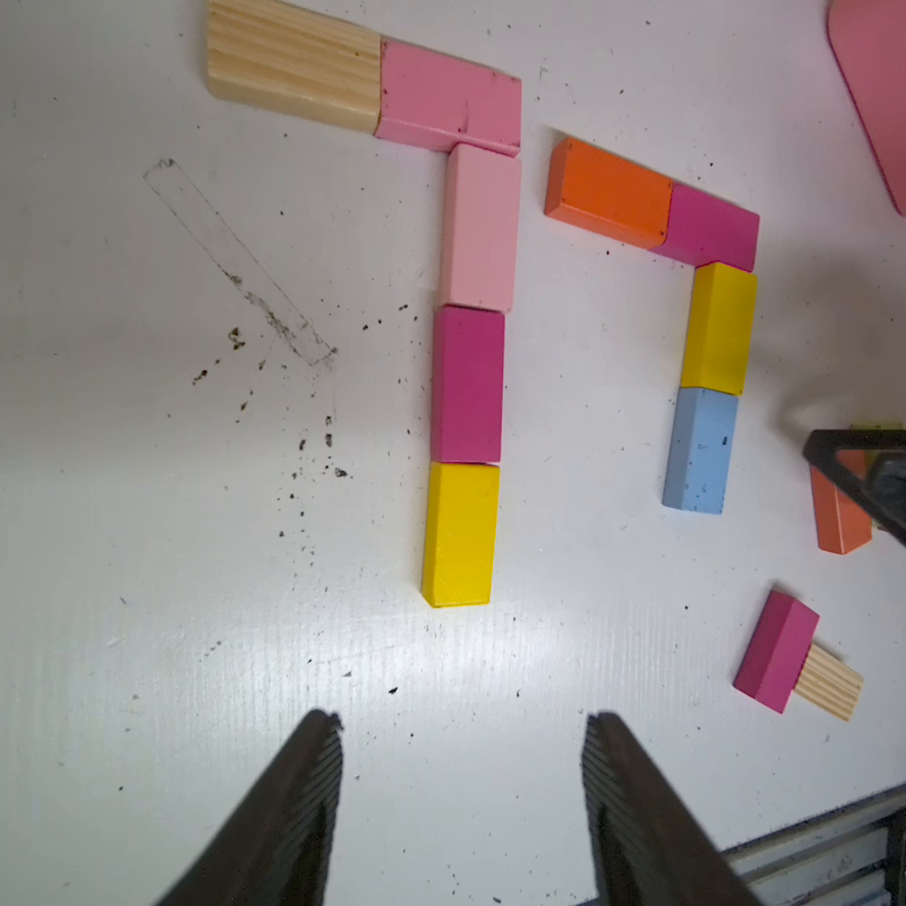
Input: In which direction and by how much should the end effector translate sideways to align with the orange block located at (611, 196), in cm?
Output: Right by 6.8 centimetres.
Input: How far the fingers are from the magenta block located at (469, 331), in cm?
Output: Roughly 15.2 centimetres.
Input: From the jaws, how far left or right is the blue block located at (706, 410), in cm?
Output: Right by 12.5 centimetres.
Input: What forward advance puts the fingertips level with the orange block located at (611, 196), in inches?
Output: Roughly 7.7 inches.
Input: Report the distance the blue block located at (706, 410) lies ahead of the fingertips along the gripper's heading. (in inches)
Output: Roughly 7.1 inches.
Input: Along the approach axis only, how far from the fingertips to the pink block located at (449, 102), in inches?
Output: Roughly 7.0 inches.
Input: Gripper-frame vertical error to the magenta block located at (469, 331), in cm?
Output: Up by 3.4 centimetres.
